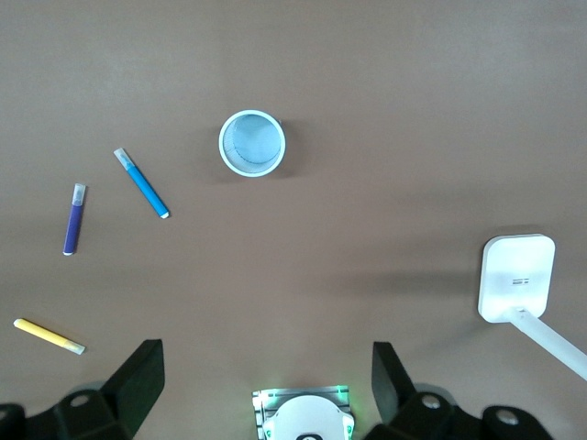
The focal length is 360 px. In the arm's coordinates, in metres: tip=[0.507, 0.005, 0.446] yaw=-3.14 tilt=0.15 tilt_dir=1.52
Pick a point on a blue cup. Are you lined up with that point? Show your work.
Blue cup: at (252, 143)
Spot straight below the gripper: (288, 187)
Gap right in the image ≈ -0.056 m
Gap up in the image ≈ 0.073 m
Image right, in the arm's axes = (cos(yaw), sin(yaw)) = (cos(-3.14), sin(-3.14)) = (-1.000, -0.002)
Image up, in the arm's axes = (-sin(yaw), cos(yaw)) = (0.002, -1.000)
Move = gap right × image right + gap up × image up = -0.056 × (-1.000, -0.002) + 0.073 × (0.002, -1.000) = (0.056, -0.073) m
Goal = tip + move = (0.507, 0.005) + (0.056, -0.073) = (0.563, -0.068) m
Length of the move = √(0.056² + (-0.073)²) = 0.092 m
Lined up (within 0.02 m)? 0.092 ≥ 0.02, so no
